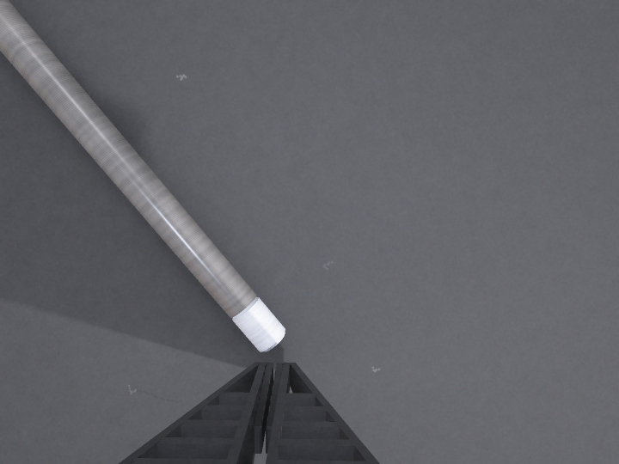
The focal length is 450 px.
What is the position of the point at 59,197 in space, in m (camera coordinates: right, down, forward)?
(-0.076, -0.011, 0.137)

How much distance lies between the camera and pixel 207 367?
0.480 ft

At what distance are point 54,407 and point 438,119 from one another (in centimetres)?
15.5

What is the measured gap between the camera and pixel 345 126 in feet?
0.43

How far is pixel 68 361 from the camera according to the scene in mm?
147

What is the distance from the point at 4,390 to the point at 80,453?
3.3 cm

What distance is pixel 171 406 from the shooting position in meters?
0.15

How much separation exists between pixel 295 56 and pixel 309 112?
0.62 inches

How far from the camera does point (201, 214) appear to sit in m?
0.14

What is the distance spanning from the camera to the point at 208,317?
0.469 ft

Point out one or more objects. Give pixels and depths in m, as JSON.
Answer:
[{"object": "pen", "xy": [135, 179], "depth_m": 0.125}]

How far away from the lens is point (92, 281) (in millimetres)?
142

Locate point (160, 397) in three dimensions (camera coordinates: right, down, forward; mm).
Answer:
(-50, 55, 149)

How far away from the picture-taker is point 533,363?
5.61 inches

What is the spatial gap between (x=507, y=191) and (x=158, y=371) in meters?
0.12
